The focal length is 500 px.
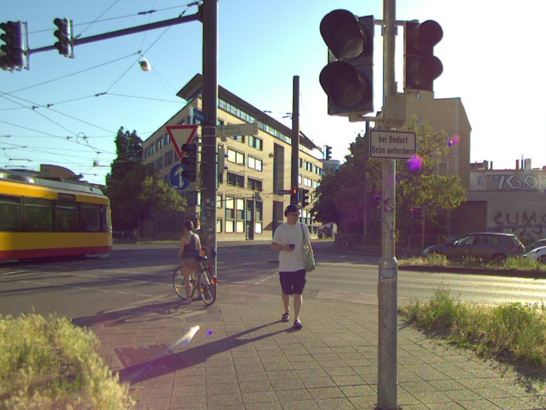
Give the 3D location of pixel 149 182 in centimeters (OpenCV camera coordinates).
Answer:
(-1460, -257, 6217)

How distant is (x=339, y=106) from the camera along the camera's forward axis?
3.99m

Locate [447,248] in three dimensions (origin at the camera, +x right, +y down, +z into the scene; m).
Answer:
(7.22, 1.73, 20.05)

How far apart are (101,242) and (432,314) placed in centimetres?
2072

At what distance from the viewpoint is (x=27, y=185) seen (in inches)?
799

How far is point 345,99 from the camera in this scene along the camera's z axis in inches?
159

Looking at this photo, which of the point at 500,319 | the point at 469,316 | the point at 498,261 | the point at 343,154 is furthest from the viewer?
the point at 343,154

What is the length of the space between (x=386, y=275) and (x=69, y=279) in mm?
8458

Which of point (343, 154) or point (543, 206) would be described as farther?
point (343, 154)

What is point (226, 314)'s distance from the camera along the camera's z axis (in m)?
8.26

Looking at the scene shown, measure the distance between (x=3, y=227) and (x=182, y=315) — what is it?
1339cm

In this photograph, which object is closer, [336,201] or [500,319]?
[500,319]

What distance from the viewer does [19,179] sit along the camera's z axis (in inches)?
791

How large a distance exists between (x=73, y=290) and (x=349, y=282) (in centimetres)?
651

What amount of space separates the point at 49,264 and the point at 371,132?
53.9 feet

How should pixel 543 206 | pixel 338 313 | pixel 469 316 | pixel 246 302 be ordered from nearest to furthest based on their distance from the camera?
pixel 469 316 < pixel 338 313 < pixel 246 302 < pixel 543 206

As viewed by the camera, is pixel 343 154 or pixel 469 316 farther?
pixel 343 154

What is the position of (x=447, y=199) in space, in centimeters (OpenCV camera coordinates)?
(1456, -45, 4067)

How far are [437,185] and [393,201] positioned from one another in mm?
3922

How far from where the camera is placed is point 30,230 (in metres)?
20.3

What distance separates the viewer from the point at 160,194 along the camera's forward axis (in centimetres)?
6234

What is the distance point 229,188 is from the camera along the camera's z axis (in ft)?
259

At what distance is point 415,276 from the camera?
1382 centimetres
